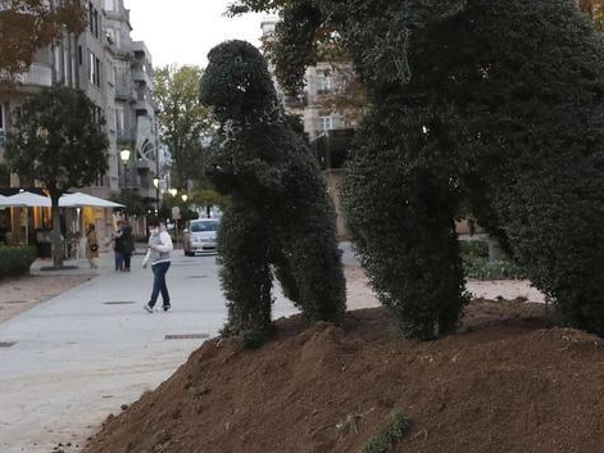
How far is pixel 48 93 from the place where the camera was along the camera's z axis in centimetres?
3925

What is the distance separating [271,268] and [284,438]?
246 centimetres

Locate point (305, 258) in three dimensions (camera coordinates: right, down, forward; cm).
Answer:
(2, 24, 806)

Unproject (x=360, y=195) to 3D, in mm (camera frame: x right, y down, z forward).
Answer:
(360, -197, 6818)

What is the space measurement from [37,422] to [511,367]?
4639mm

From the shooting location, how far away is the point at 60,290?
2604 cm

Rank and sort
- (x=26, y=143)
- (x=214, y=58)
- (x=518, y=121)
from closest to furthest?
(x=518, y=121), (x=214, y=58), (x=26, y=143)

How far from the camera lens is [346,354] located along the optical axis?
6.89 m

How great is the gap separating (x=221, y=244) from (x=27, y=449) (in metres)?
2.15

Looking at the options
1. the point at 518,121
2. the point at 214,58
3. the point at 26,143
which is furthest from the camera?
the point at 26,143

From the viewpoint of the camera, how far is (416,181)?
21.9ft

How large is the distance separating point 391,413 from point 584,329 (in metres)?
1.37

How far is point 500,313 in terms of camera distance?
27.1 feet

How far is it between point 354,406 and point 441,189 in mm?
1501

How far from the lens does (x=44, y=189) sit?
43201mm

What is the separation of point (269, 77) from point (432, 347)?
2624mm

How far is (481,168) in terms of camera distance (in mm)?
6428

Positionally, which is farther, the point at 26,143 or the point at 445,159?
the point at 26,143

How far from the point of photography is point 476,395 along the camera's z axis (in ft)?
18.5

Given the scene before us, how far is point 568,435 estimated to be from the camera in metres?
5.26

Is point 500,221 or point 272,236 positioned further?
point 272,236

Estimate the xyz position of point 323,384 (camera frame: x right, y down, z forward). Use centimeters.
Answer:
(12, 95, 655)
